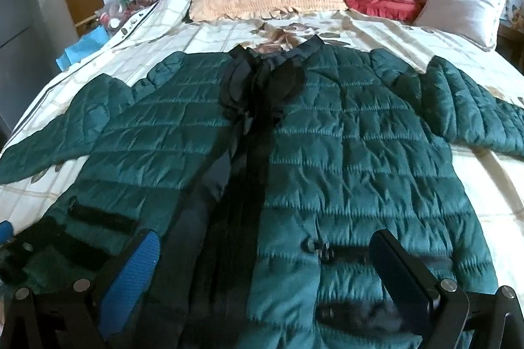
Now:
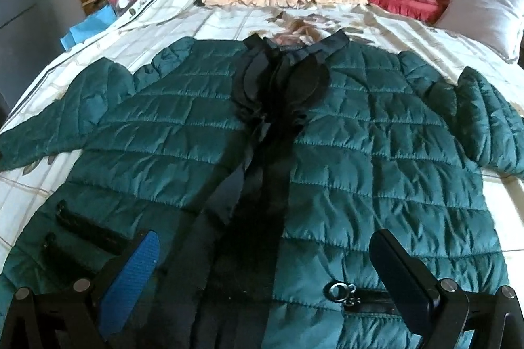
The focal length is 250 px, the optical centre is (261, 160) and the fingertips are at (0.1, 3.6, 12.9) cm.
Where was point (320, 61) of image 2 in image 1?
[296, 64]
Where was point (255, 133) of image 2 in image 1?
[239, 127]
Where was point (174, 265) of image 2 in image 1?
[173, 233]
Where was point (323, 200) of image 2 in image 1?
[297, 174]
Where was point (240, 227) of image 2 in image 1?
[229, 200]
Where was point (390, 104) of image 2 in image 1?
[359, 95]
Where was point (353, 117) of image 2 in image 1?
[326, 108]
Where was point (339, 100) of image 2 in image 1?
[313, 96]
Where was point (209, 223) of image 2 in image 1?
[202, 199]
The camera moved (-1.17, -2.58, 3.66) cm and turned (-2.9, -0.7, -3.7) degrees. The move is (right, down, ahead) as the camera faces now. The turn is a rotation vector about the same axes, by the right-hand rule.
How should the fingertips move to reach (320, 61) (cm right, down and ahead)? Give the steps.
Same point in image 1: (296, 64)
Lens distortion: too large to triangulate
Depth ≈ 31.4 cm
Right of the camera ≈ 8.0 cm
Down from the camera ≈ -13.5 cm
Offset = (right, down, depth) - fingertips = (8.0, -13.5, 31.4) - (0.1, 3.6, 12.9) = (7.9, -17.1, 18.5) cm
Would closing now pinch that exact spot? no
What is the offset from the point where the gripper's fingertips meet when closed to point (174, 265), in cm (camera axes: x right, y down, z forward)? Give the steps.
Same point in image 1: (173, 233)
Lens distortion: too large to triangulate
Depth ≈ 14.1 cm
Right of the camera ≈ -5.4 cm
Down from the camera ≈ 6.6 cm
Offset = (right, down, depth) - fingertips = (-5.4, 6.6, 14.1) - (0.1, 3.6, 12.9) = (-5.5, 3.0, 1.2) cm
Would closing now pinch that exact spot? no
